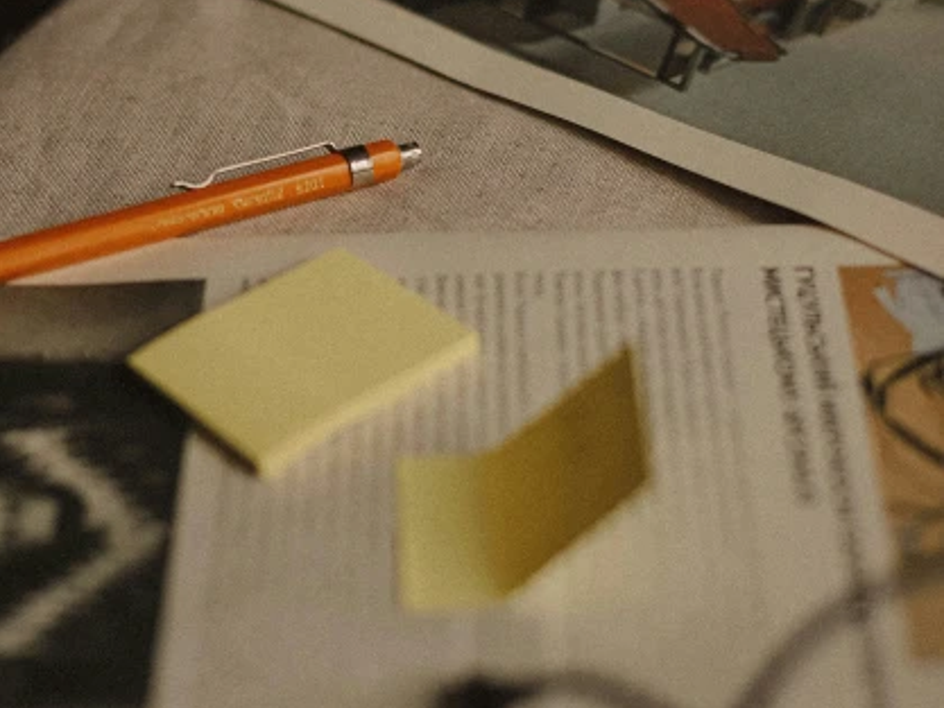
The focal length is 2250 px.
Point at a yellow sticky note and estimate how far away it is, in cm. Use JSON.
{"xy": [304, 358], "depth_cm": 37.8}
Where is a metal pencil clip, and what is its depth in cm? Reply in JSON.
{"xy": [252, 163], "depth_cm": 42.1}
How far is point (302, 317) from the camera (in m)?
0.386
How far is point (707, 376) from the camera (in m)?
0.373
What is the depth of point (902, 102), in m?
0.419
